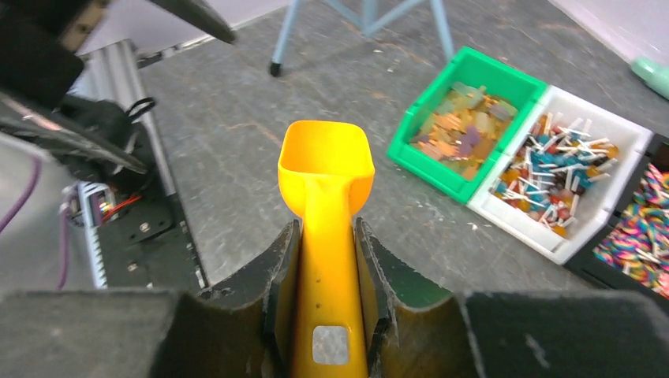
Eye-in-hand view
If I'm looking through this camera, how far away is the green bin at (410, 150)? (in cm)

43.6 cm.

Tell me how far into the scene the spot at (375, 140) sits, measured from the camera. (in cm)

50.0 cm.

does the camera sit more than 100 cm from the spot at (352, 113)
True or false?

False.

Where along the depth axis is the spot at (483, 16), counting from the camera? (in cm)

59.4 cm.

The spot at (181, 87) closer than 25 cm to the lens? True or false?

False.

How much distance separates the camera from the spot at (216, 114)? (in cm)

54.2 cm.

